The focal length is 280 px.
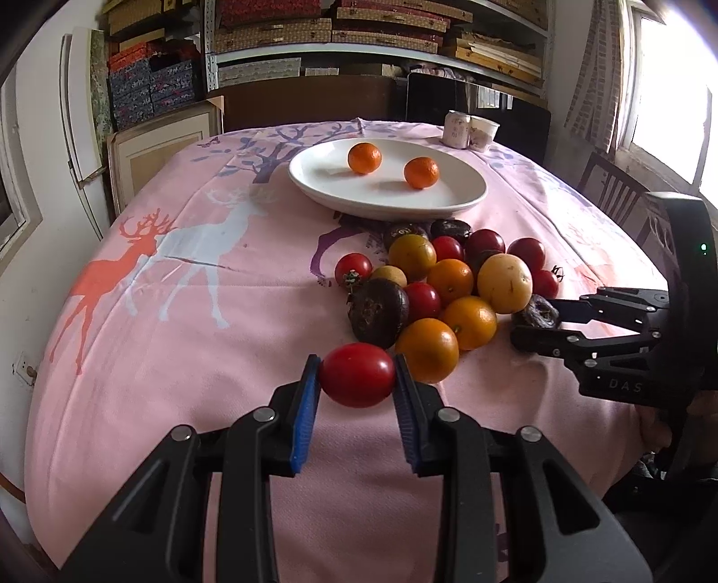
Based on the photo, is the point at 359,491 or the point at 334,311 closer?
the point at 359,491

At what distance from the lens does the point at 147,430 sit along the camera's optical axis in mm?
112

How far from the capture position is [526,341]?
6.30 inches

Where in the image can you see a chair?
(615, 192)

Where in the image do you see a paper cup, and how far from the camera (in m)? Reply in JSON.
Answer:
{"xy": [483, 132], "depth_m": 0.525}

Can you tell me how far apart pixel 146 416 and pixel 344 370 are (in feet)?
0.425

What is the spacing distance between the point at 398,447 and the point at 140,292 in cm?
23.5

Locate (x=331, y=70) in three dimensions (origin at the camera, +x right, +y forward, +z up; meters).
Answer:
(-0.114, 1.005, 1.090)

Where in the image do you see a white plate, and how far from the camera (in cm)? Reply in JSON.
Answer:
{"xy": [313, 175], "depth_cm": 34.2}

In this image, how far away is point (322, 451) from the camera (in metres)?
0.122

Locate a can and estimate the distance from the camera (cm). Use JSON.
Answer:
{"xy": [456, 129], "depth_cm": 53.2}

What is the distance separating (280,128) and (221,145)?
15.6 cm

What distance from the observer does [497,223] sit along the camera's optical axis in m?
0.308

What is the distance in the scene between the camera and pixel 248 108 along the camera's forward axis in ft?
3.249

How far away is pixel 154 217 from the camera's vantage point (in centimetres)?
27.8

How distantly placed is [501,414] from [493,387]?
1.9 cm

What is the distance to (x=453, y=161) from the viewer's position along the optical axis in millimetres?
372

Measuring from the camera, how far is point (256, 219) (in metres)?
0.278

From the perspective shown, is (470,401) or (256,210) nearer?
(470,401)

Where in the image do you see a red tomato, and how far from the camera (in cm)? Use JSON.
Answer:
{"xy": [356, 374], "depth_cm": 10.2}

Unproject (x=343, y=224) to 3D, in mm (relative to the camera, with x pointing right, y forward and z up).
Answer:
(-12, 278, 73)

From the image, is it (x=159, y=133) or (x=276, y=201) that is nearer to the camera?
(x=276, y=201)
